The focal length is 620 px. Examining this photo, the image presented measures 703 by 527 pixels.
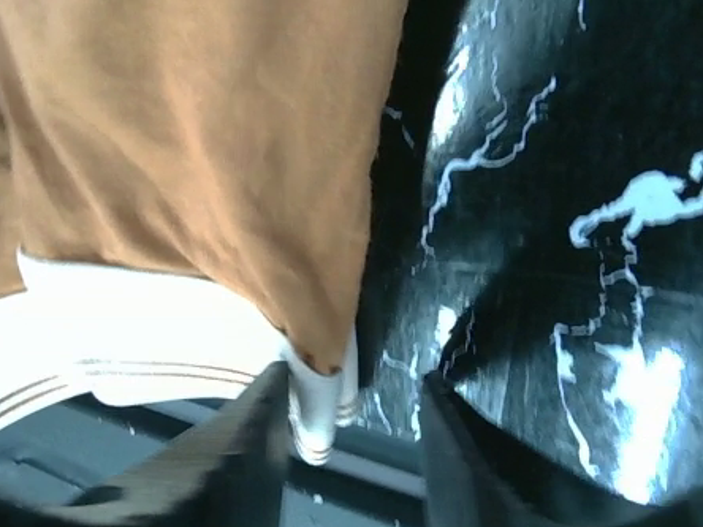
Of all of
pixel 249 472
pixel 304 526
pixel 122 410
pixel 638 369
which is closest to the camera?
pixel 249 472

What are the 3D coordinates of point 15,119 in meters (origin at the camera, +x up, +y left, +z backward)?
(0.029, 0.069, -0.128)

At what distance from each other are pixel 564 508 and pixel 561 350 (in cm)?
6.5

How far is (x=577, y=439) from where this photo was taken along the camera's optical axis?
0.139 meters

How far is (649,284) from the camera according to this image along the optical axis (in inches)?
4.38

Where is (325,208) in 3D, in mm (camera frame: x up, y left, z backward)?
(10, 5, -116)

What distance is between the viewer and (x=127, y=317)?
148 mm

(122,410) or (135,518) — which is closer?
(135,518)

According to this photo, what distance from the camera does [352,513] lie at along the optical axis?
20.0cm

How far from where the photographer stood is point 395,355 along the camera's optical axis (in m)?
0.151

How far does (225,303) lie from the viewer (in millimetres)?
140

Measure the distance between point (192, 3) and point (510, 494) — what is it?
0.085m

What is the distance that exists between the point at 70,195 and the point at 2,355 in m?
0.057

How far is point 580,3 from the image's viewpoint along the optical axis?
0.093 metres

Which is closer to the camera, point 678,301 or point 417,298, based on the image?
point 678,301

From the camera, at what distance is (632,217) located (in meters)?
0.106

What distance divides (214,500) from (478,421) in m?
0.050

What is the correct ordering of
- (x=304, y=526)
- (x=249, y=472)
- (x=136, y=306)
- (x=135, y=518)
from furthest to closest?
(x=304, y=526) → (x=136, y=306) → (x=249, y=472) → (x=135, y=518)

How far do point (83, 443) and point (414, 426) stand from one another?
174 millimetres

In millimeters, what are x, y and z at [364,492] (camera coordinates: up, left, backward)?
(-76, -4, -200)

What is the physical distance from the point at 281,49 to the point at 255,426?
0.062m

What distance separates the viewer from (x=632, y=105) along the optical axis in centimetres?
9.7

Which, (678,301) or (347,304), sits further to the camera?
(347,304)
